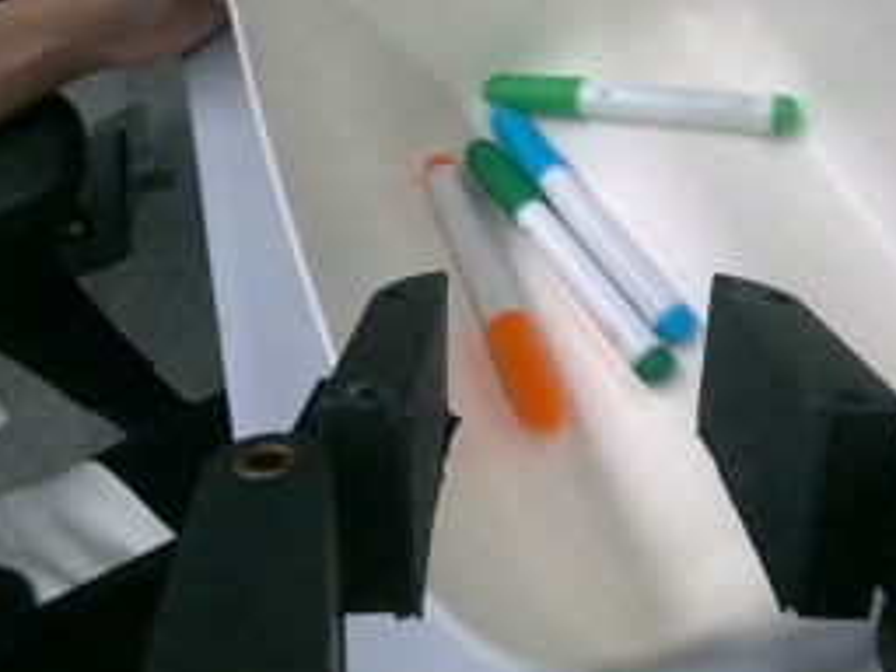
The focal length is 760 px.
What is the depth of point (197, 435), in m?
0.46
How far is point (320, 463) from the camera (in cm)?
6.8
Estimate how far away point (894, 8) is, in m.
0.24
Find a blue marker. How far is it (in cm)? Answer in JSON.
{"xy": [614, 250], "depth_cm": 28.6}
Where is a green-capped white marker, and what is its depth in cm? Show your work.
Position in the image: (537, 92)
Endpoints: (484, 90), (798, 116)
Size in the image = √((798 − 484)² + (116 − 90)²) = 315 px
Real size ≈ 13.2 cm
Distance = focal length × real size ÷ size in the image = 760 × 13.2 ÷ 315 = 31.8 cm
